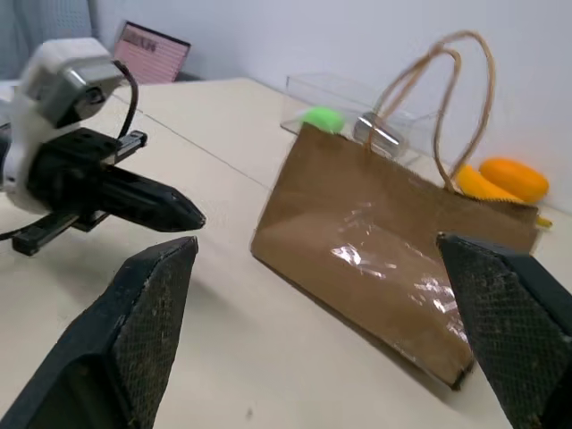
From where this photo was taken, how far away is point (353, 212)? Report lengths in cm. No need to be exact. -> 30 cm
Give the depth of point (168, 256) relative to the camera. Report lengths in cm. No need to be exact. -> 8 cm
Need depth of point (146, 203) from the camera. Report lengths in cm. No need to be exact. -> 22 cm
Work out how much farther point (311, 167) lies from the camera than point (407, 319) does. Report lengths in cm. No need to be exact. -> 5 cm
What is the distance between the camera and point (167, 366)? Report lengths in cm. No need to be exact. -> 8 cm
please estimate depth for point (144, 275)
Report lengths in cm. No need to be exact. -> 7 cm
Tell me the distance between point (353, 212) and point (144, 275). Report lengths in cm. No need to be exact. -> 24 cm
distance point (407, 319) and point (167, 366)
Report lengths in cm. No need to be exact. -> 22 cm
